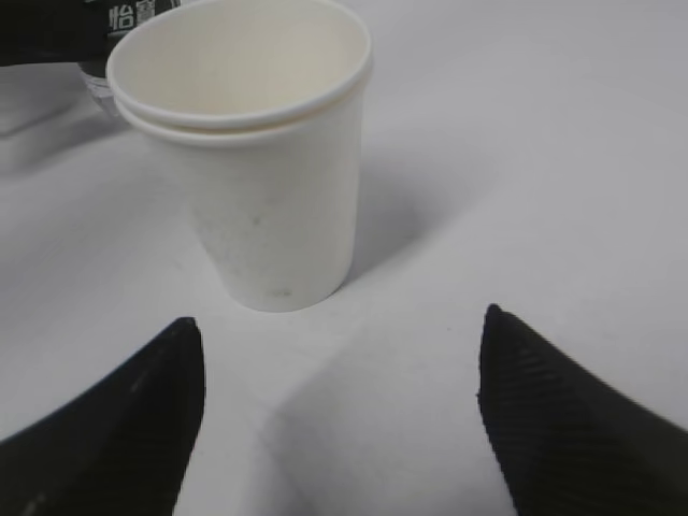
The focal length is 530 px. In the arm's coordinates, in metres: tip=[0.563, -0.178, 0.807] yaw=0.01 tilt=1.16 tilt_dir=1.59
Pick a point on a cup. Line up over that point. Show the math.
Cup: pixel (253, 161)
Going straight down, the gripper lands at: (339, 437)
Gap right in the image ≈ -0.021 m
Gap up in the image ≈ 0.038 m
Image right, in the arm's axes = (cos(yaw), sin(yaw)) = (cos(0.01), sin(0.01)) = (1.000, 0.010)
Image up, in the arm's axes = (-sin(yaw), cos(yaw)) = (-0.010, 1.000)
Move = gap right × image right + gap up × image up = -0.021 × (1.000, 0.010) + 0.038 × (-0.010, 1.000) = (-0.021, 0.038) m
New position = tip + move = (0.563, -0.178) + (-0.021, 0.038) = (0.542, -0.140) m
Distance to move = √((-0.021)² + 0.038²) = 0.043 m
Lined up before the move (within 0.02 m)? 0.043 ≥ 0.02, so no
